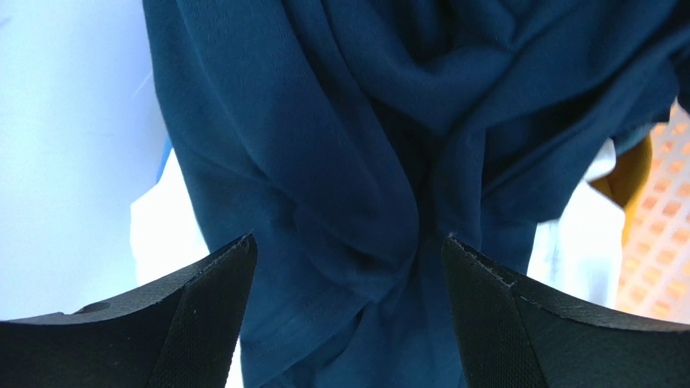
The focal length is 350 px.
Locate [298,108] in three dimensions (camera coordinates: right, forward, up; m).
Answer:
(-0.018, 0.127, 0.032)

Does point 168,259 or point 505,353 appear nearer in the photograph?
point 505,353

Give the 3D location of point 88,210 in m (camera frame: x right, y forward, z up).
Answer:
(-0.166, 0.220, -0.009)

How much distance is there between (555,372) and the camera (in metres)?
0.066

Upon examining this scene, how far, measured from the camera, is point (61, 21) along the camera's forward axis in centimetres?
16.5

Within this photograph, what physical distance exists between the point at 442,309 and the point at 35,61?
22.7cm

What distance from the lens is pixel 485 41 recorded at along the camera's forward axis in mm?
149

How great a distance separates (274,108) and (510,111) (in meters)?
0.099

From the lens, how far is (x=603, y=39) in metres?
0.147

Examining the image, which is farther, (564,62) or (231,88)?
(564,62)

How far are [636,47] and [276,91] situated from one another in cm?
15.3

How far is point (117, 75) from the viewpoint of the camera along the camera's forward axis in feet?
0.636

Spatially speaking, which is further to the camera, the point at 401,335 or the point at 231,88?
the point at 401,335

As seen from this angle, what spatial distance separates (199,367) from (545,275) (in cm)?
14.2

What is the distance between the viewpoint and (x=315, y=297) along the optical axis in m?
0.163

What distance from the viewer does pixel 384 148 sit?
143mm

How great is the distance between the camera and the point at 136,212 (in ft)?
0.619
